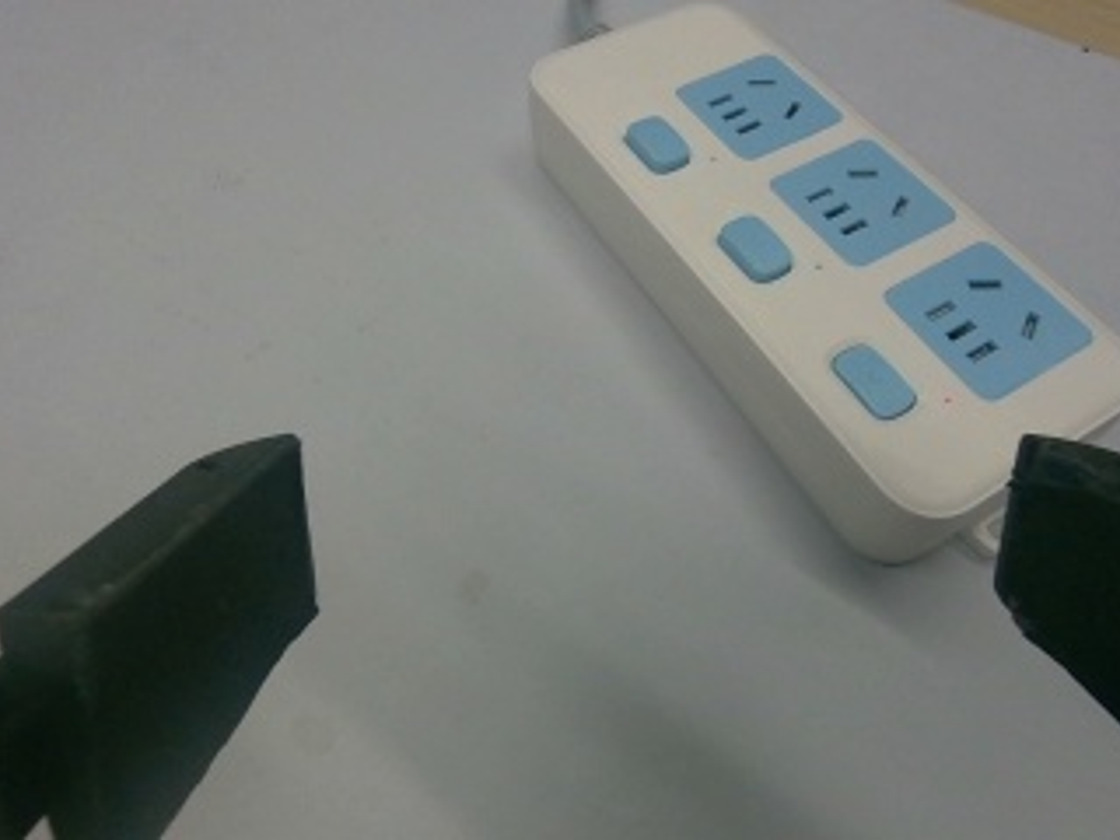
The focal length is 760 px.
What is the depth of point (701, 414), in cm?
19.1
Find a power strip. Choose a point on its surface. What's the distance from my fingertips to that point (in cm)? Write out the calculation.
Where the fingertips would meet: pixel (646, 463), depth ~ 11.2 cm
Power strip: pixel (824, 264), depth ~ 17.7 cm
Ahead = object depth - fingertip depth = 17.7 - 11.2 = 6.5 cm
Right of the fingertips ~ 4.6 cm
Down from the fingertips ~ -4.3 cm
Straight-line distance = sqrt(ahead**2 + right**2 + down**2) = sqrt(6.5**2 + 4.6**2 + (-4.3)**2) = 9.0 cm
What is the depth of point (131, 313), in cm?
20.8
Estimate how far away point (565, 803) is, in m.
0.145
